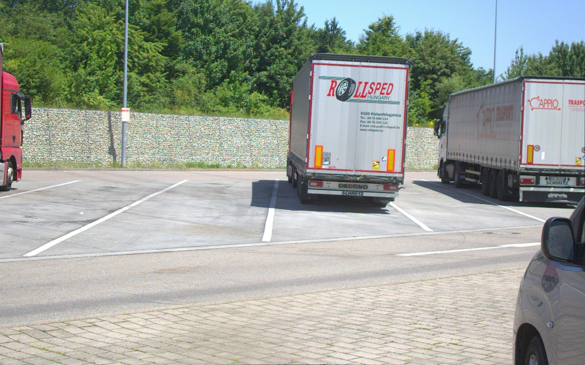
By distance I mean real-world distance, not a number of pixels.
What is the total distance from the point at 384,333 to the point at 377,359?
102 cm

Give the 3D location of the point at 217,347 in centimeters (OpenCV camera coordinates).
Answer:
(-53, 123, 763)

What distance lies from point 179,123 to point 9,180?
2271cm

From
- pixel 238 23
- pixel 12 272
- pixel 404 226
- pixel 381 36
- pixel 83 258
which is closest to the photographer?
pixel 12 272

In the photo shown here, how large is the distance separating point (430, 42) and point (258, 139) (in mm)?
21675

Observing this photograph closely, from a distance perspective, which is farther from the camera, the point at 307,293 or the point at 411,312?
the point at 307,293

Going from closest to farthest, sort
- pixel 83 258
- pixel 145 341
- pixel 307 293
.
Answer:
pixel 145 341 < pixel 307 293 < pixel 83 258

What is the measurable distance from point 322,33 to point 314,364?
57352mm

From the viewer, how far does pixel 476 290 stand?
37.1 ft

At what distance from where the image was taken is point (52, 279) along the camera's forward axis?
41.6 ft

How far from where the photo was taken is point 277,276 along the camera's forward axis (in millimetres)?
13283

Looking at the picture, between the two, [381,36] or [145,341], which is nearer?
[145,341]

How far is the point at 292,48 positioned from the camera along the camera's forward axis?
59.8m

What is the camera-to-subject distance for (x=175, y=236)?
761 inches

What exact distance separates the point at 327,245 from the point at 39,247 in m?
5.07

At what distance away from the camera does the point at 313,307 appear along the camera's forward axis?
9.62m

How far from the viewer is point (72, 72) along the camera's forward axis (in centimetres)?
5015

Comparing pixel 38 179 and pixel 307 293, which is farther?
pixel 38 179

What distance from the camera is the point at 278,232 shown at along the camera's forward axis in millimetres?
20885

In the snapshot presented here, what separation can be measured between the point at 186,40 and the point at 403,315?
155 ft

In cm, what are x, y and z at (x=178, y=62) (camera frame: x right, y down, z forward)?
(-592, -611, 5527)

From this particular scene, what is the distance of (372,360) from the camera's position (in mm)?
7332

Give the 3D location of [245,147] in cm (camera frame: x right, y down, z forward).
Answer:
(-231, -163, 5384)
